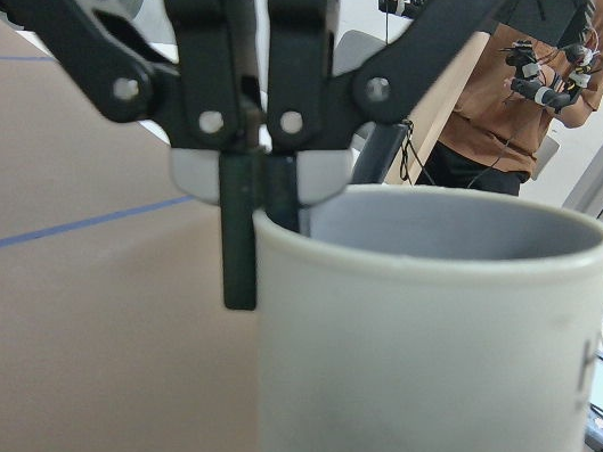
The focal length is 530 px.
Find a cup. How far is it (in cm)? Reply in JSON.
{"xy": [430, 321], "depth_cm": 8.8}
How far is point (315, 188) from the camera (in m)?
0.118
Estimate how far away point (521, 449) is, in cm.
9.6
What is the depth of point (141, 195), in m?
0.617
